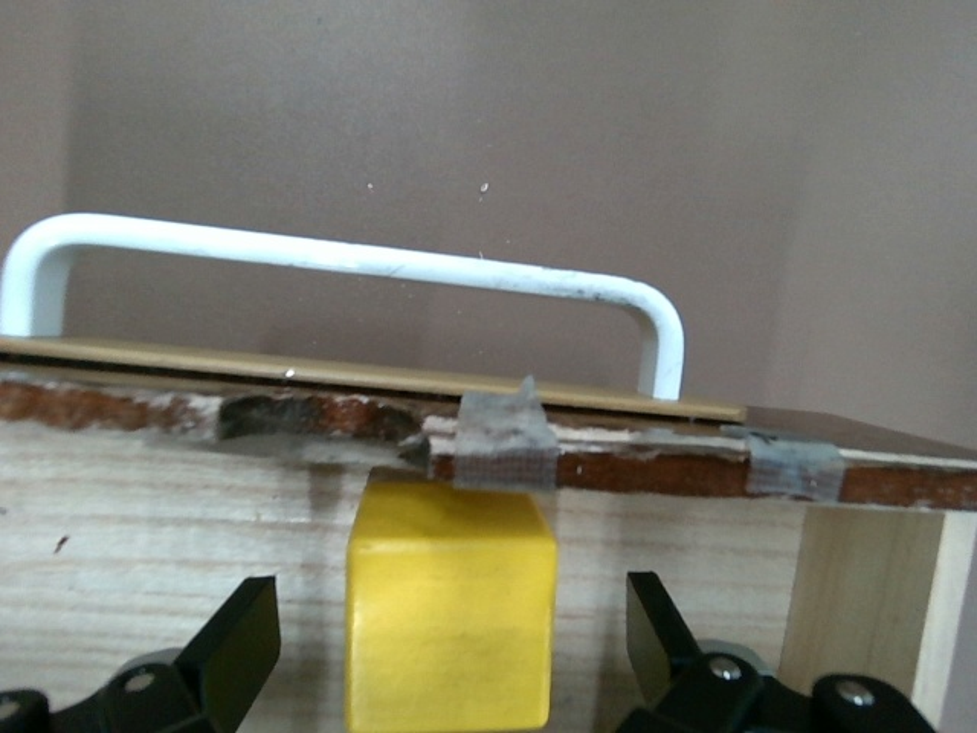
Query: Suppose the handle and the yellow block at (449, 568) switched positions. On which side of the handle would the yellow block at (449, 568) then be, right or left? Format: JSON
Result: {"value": "left"}
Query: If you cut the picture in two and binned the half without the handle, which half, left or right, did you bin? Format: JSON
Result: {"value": "right"}
